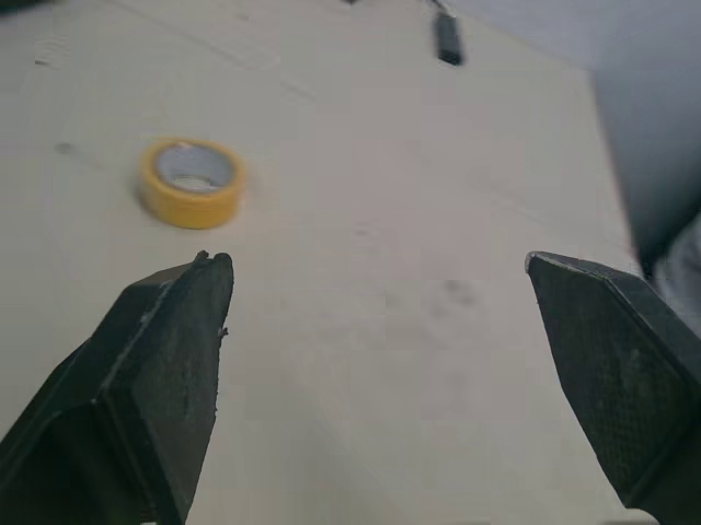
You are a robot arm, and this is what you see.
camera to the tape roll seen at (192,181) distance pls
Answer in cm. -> Around 22.2 centimetres.
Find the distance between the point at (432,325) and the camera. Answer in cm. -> Around 22.1 centimetres.
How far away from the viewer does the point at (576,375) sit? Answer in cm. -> It's 8.0 centimetres away.
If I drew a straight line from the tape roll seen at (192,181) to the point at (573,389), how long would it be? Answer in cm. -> Estimated: 19.9 centimetres.
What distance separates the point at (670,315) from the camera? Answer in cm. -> Close to 6.4 centimetres.
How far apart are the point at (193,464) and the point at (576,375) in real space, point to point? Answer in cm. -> Looks like 7.0 centimetres.
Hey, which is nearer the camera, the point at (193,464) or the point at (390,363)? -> The point at (193,464), by the look of it.
